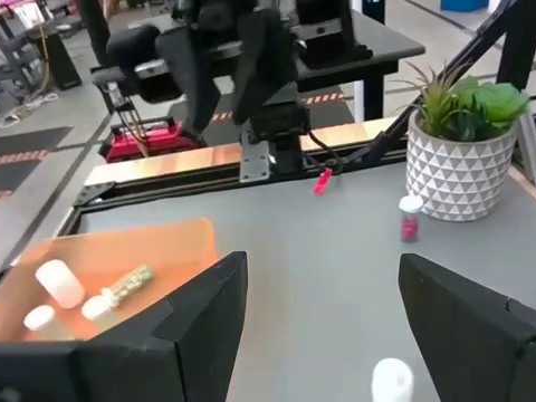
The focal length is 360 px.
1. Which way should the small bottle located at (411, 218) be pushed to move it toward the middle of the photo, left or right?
left
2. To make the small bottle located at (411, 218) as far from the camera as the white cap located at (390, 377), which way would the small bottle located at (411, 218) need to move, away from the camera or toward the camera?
toward the camera
